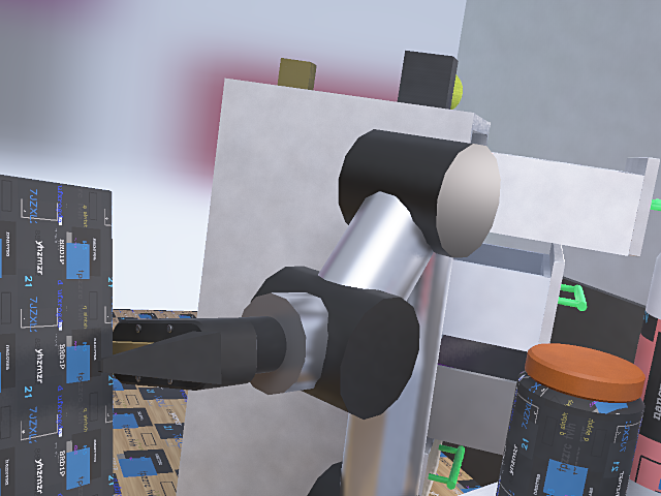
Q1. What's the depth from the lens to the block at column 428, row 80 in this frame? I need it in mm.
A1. 901 mm

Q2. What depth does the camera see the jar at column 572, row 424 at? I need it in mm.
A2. 451 mm

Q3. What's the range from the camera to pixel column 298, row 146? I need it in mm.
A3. 873 mm

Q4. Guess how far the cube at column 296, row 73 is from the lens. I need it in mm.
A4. 981 mm

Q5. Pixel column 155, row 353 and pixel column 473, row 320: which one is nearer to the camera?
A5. pixel column 155, row 353

